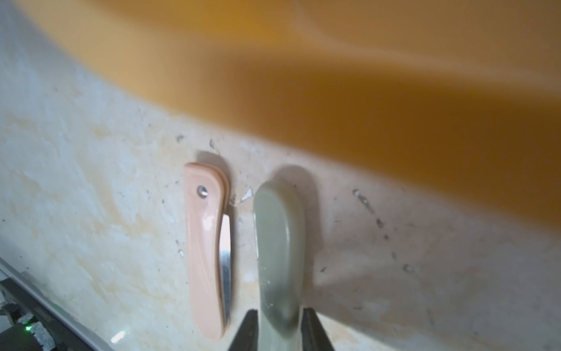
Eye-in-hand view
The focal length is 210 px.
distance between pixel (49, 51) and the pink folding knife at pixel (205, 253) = 147 millimeters
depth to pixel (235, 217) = 100 millimeters
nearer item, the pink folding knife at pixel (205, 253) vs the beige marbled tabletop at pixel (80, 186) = the pink folding knife
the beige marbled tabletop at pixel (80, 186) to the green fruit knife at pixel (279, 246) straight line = 160 millimeters
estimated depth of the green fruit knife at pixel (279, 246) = 85 millimeters
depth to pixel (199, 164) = 97 millimeters
